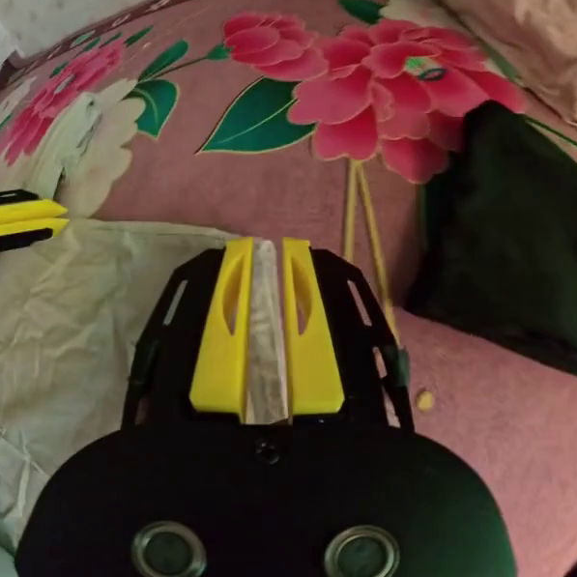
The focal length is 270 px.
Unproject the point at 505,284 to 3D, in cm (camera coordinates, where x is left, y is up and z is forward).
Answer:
(-20.2, -0.4, 20.9)

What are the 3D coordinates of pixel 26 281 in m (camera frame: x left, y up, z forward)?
(0.420, -0.008, 0.312)

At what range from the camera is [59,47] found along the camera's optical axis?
79.4cm

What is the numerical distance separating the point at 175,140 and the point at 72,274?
26.4 centimetres

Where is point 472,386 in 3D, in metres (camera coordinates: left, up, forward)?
(-0.182, -0.102, 0.231)

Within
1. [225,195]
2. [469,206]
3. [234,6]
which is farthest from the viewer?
[234,6]

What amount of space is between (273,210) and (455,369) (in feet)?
0.871

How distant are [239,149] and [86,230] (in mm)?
258

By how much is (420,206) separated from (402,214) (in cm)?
2.7

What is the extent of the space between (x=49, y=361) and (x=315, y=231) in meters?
0.388

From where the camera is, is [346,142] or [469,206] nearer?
[469,206]

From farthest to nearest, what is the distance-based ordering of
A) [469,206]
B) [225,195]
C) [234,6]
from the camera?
1. [234,6]
2. [225,195]
3. [469,206]

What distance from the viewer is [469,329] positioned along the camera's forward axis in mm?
227

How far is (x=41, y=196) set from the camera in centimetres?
33.5

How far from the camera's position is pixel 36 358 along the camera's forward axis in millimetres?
275

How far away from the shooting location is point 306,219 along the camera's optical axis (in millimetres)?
305

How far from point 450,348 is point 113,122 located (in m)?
0.680

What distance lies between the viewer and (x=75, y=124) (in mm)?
349

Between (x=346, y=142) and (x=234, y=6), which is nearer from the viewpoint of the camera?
(x=346, y=142)

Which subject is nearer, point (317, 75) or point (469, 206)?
point (469, 206)

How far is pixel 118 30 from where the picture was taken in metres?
0.661

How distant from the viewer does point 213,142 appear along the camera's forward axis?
0.357m

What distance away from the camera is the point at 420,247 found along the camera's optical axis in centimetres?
27.9
